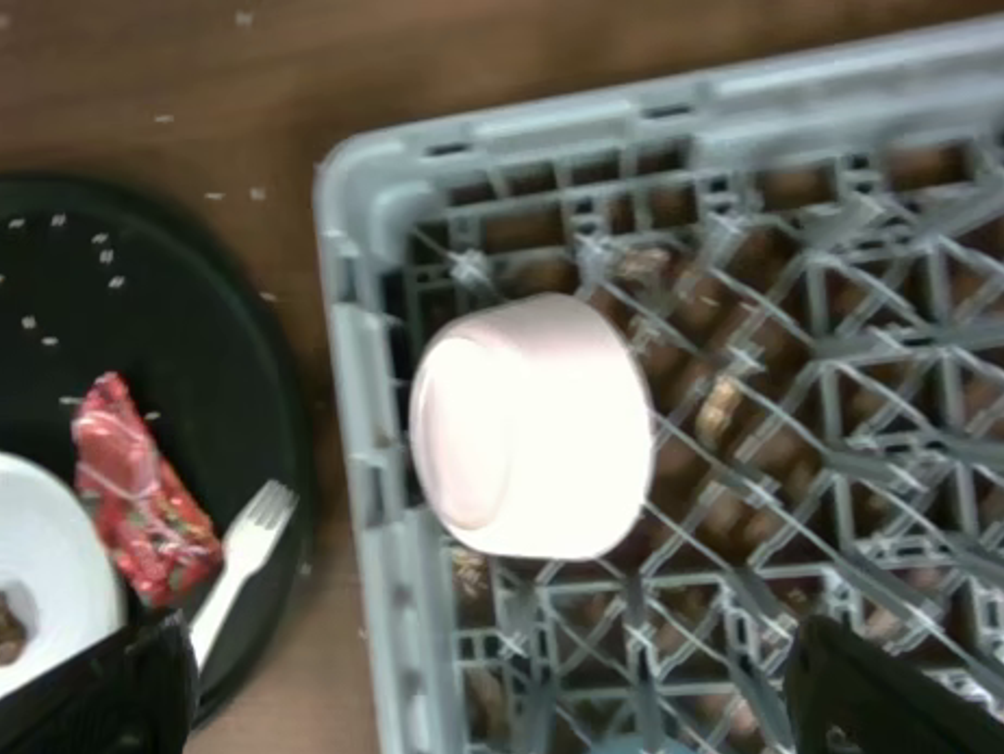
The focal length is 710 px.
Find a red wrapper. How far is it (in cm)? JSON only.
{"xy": [151, 522], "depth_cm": 40.7}
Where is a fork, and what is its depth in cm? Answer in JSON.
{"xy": [261, 520], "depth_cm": 40.1}
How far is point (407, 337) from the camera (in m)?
0.379
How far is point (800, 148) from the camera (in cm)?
33.6
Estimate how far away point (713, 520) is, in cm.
36.2
